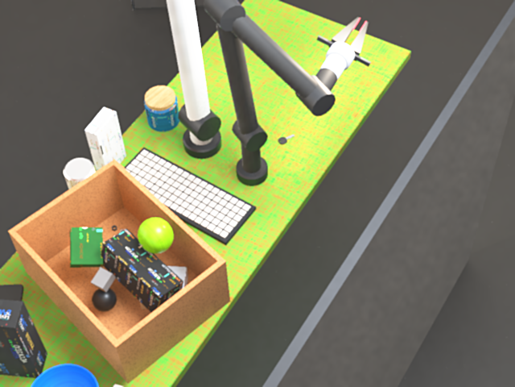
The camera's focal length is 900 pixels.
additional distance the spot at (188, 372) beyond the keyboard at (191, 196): 0.66m
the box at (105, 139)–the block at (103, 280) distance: 0.39m
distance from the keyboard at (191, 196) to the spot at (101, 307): 0.38m
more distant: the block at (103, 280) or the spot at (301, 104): the spot at (301, 104)
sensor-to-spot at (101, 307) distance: 2.05m
